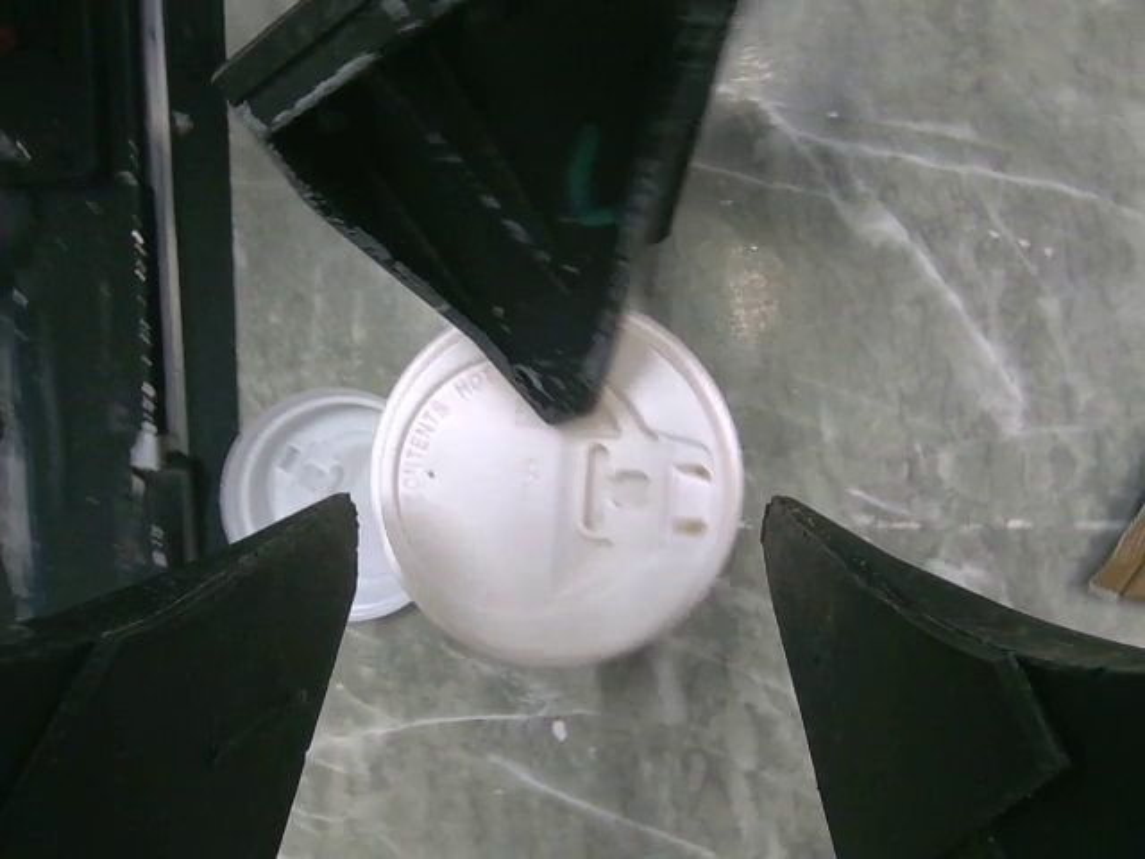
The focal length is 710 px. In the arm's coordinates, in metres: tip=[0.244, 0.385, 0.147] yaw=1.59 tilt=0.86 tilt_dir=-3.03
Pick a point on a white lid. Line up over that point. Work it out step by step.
White lid: at (550, 544)
Where the gripper would land: (565, 508)
Gap right in the image ≈ -0.003 m
Gap up in the image ≈ -0.008 m
Image right, in the arm's axes = (cos(yaw), sin(yaw)) = (cos(1.59), sin(1.59)) = (-0.019, 1.000)
Image up, in the arm's axes = (-sin(yaw), cos(yaw)) = (-1.000, -0.019)
Move = gap right × image right + gap up × image up = -0.003 × (-0.019, 1.000) + (-0.008) × (-1.000, -0.019) = (0.008, -0.003) m
Target = tip + move = (0.244, 0.385) + (0.008, -0.003) = (0.252, 0.382) m
Length of the move = √(0.008² + (-0.003)²) = 0.009 m
Lined up to begin with (within 0.02 m)? 0.009 < 0.02, so yes
